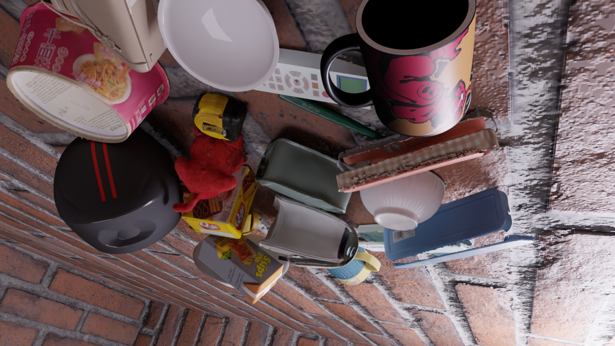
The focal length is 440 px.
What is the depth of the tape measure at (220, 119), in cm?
55.2
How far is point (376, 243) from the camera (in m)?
0.722
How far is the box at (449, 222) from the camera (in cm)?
63.5
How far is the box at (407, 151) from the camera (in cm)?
49.3
